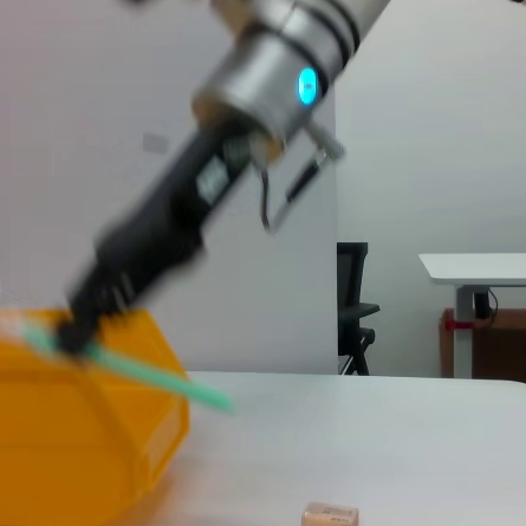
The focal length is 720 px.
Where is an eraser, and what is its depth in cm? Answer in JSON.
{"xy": [330, 520], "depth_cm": 44.2}
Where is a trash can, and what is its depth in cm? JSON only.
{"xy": [21, 449], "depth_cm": 45.2}
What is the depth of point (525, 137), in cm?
249.0
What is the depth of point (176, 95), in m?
0.815
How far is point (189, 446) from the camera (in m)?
0.601
